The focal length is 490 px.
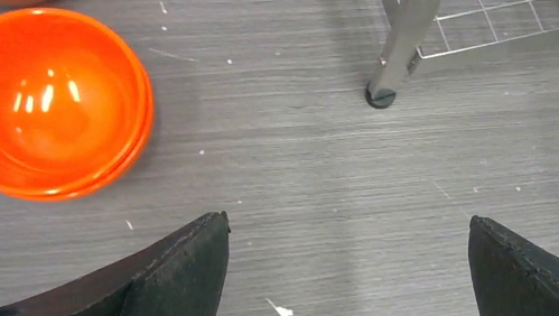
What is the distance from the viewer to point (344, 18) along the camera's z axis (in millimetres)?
384

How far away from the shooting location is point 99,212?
35.1 cm

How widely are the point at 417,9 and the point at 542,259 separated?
17.5 centimetres

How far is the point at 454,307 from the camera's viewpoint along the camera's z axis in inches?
12.86

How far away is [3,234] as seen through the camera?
350mm

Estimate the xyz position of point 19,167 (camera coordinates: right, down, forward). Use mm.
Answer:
(-150, 6, 310)

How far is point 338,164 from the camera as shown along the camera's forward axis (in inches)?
13.98

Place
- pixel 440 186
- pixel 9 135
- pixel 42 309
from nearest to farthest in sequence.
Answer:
pixel 42 309
pixel 9 135
pixel 440 186

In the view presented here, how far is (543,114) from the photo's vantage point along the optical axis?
360 mm

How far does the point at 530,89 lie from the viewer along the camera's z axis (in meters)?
0.366

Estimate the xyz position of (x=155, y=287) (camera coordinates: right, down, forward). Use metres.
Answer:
(-0.024, 0.026, 0.100)

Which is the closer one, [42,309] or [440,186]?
[42,309]

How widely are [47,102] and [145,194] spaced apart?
3.27 inches

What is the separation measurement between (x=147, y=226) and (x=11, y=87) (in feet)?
0.386

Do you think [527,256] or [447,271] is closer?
[527,256]

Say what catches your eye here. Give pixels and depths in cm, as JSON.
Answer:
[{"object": "bare table", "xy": [351, 157], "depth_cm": 35.6}, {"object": "orange bowl", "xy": [37, 101], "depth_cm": 32.3}]

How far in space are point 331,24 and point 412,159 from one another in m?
0.125

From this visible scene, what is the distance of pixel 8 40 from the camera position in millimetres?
311
